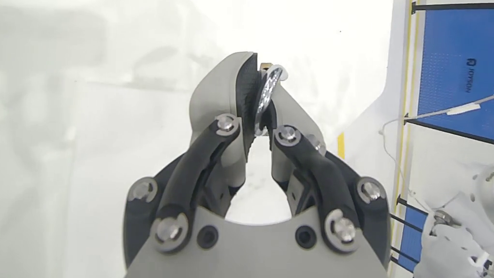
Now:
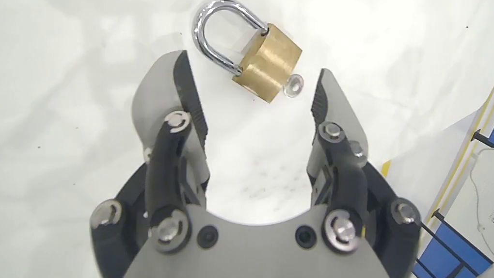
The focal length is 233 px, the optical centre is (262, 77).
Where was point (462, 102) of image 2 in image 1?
[363, 91]
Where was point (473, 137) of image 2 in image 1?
[405, 119]
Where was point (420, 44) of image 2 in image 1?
[305, 53]
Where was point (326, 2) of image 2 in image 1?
[210, 36]
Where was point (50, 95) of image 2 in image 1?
out of view
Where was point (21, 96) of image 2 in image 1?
out of view
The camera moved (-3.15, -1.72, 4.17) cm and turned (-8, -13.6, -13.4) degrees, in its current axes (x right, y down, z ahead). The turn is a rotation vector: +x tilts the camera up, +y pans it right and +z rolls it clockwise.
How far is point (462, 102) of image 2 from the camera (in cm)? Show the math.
Same point in image 1: (363, 91)
Lens distortion: too large to triangulate
Estimated depth: about 40.6 cm
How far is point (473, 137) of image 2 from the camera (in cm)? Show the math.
Same point in image 1: (405, 119)
Lens distortion: too large to triangulate
Estimated depth: about 297.0 cm
